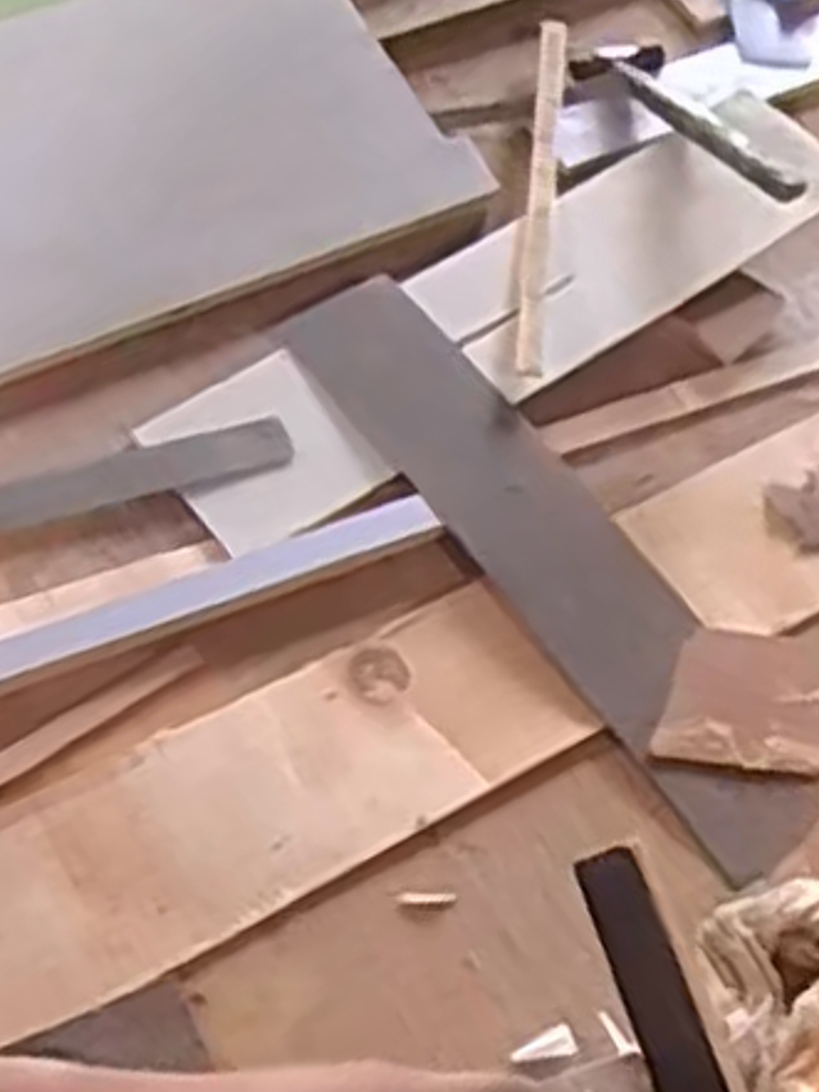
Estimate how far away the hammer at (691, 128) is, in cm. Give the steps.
Edge pixels: (590, 51), (808, 184)
Actual size across the view ≈ 19.2 cm
Size in the image = √((808 − 590)² + (184 − 51)²) = 255 px
Focal length ≈ 1530 px
Distance from the camera = focal length × actual size ÷ size in the image = 1530 × 19.2 ÷ 255 = 115.2 cm
